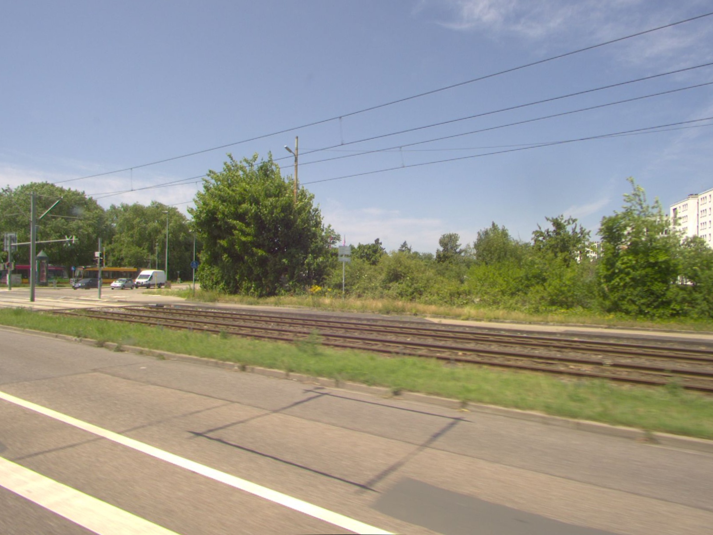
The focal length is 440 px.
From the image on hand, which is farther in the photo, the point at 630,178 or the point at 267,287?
the point at 267,287

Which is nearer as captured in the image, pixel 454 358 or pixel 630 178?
pixel 454 358

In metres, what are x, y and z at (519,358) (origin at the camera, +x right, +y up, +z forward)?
(3.74, -2.01, 10.08)

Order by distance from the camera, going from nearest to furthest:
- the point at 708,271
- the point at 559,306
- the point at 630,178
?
the point at 708,271, the point at 630,178, the point at 559,306

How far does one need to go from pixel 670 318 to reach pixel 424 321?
31.8 feet

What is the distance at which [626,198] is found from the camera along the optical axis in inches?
732

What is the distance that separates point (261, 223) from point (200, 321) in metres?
14.5

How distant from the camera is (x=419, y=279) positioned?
83.4 ft

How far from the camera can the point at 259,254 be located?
3075 centimetres

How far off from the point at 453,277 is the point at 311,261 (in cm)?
938

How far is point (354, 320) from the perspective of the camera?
723 inches

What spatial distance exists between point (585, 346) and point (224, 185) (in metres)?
26.7

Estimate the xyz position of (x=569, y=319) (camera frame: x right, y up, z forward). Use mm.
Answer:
(9179, -2181, 18995)

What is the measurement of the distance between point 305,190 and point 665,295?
23.5m

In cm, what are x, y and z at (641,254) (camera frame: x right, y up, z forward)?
(1220, 53, 1896)

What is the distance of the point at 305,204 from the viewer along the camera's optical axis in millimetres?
30128

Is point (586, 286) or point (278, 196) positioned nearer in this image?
point (586, 286)

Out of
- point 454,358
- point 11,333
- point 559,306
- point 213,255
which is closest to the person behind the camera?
point 454,358

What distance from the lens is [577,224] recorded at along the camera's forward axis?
38.6 m

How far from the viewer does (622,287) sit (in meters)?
18.7

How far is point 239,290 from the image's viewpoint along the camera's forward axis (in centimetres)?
3347

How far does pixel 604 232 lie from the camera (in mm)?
19143

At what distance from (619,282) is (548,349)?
964 cm
